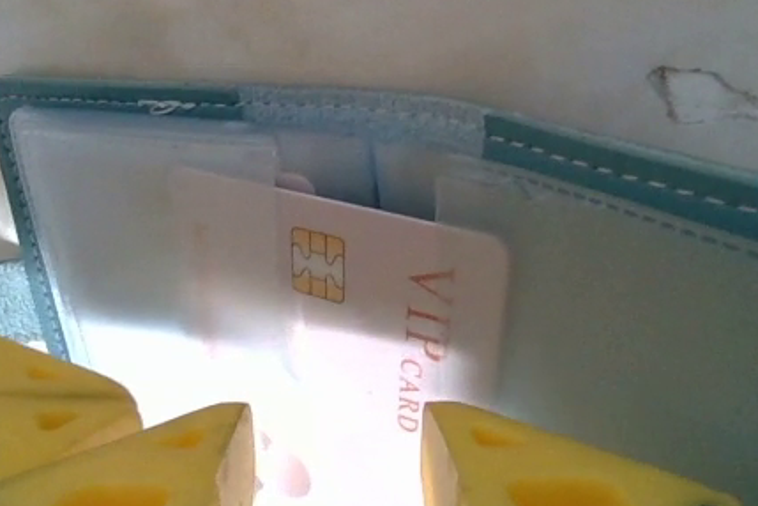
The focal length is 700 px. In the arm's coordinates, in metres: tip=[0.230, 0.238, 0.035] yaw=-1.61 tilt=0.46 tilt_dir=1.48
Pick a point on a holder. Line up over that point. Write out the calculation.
Holder: pixel (688, 273)
Where the gripper would land: (387, 359)
Gap right in the picture ≈ 0.038 m
Gap up in the picture ≈ 0.024 m
Picture right, in the arm's axes = (cos(yaw), sin(yaw)) = (cos(-1.61), sin(-1.61)) = (-0.039, -0.999)
Picture up, in the arm's axes = (-sin(yaw), cos(yaw)) = (0.999, -0.039)
Move = gap right × picture right + gap up × picture up = 0.038 × (-0.039, -0.999) + 0.024 × (0.999, -0.039) = (0.022, -0.039) m
New position = tip + move = (0.230, 0.238) + (0.022, -0.039) = (0.252, 0.199) m
Distance to move = √(0.022² + (-0.039)²) = 0.045 m
Lined up before the move (within 0.02 m)? 0.045 ≥ 0.02, so no
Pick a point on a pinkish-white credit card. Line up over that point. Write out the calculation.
Pinkish-white credit card: pixel (387, 291)
Where the gripper would land: (387, 359)
Gap right in the picture ≈ 0.000 m
Gap up in the picture ≈ 0.012 m
Picture right, in the arm's axes = (cos(yaw), sin(yaw)) = (cos(-1.61), sin(-1.61)) = (-0.039, -0.999)
Picture up, in the arm's axes = (-sin(yaw), cos(yaw)) = (0.999, -0.039)
Move = gap right × picture right + gap up × picture up = 0.000 × (-0.039, -0.999) + 0.012 × (0.999, -0.039) = (0.012, 0.000) m
New position = tip + move = (0.230, 0.238) + (0.012, 0.000) = (0.242, 0.238) m
Distance to move = √(0.012² + 0.000²) = 0.012 m
Lined up before the move (within 0.02 m)? 0.012 < 0.02, so yes
